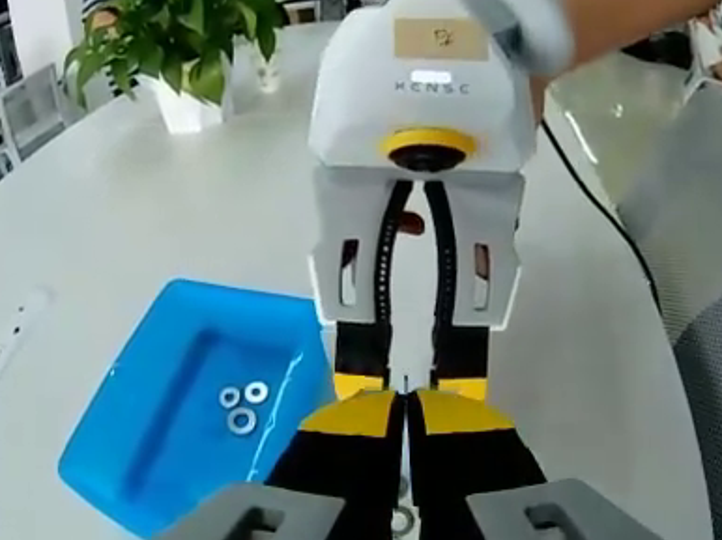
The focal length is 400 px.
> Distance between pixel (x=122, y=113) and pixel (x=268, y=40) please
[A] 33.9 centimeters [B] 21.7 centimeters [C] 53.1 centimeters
C
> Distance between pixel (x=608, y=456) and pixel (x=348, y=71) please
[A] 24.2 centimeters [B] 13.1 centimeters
A
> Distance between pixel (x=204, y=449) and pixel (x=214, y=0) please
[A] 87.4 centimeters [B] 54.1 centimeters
B
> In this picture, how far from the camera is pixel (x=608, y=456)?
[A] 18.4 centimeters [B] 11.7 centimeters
A
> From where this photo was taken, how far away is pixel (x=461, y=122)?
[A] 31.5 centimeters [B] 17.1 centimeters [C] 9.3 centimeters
C
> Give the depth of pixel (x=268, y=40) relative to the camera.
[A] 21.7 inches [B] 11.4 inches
A
